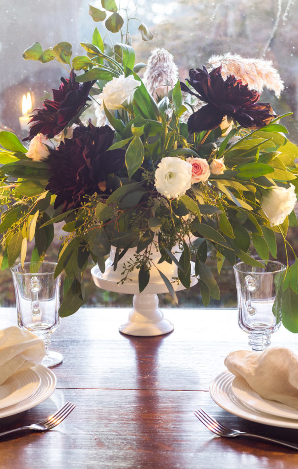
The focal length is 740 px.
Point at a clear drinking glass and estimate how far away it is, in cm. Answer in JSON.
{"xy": [38, 302], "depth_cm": 128.6}
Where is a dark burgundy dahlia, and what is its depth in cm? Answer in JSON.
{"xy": [224, 101], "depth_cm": 120.8}
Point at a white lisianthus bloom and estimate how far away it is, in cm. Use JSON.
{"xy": [173, 177], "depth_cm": 113.1}
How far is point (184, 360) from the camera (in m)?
1.313
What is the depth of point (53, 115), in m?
1.255
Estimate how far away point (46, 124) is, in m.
1.256
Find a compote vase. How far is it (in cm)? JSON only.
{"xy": [144, 299], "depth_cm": 144.0}
